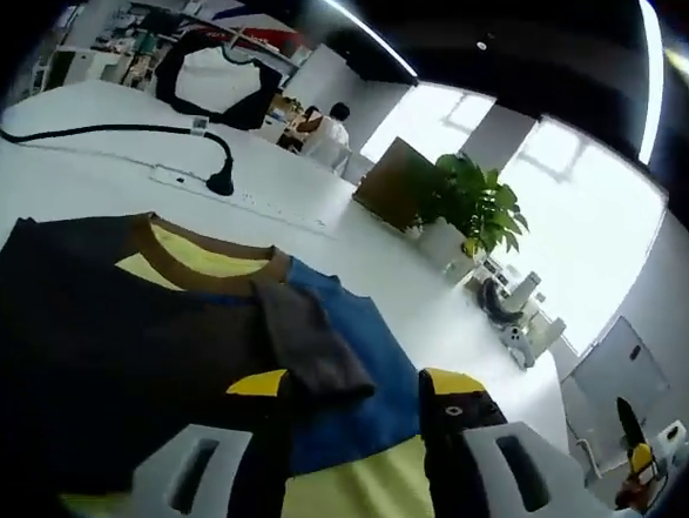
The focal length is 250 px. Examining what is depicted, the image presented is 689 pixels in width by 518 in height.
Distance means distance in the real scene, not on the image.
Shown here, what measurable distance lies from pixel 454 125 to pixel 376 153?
53.63 inches

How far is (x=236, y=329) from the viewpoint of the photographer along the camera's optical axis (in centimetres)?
13.0

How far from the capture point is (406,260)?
0.54m

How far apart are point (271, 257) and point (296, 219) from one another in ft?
0.46

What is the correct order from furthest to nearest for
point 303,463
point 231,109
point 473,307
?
point 231,109 → point 473,307 → point 303,463

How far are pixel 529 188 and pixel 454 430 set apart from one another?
104.69 inches

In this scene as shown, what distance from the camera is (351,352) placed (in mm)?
152

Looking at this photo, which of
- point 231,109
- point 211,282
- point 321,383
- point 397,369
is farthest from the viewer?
point 231,109

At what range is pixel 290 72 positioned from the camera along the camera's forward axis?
3590 millimetres

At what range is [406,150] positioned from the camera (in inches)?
28.14

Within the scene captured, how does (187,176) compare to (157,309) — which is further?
(187,176)

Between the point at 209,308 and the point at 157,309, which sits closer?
the point at 157,309

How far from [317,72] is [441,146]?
9.877 feet

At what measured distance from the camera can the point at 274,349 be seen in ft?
0.41

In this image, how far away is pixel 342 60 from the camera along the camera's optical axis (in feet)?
12.57

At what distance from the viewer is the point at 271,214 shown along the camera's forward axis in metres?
0.31

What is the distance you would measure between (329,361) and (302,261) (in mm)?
140

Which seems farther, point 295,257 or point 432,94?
point 432,94

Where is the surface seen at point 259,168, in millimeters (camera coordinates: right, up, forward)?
(-169, 179, 447)

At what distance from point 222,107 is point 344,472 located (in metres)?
0.93

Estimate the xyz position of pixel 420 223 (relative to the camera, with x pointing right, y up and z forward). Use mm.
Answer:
(256, 120, 798)

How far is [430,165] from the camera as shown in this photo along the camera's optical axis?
28.66 inches

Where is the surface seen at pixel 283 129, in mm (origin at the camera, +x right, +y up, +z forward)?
(-679, 1401, 2370)
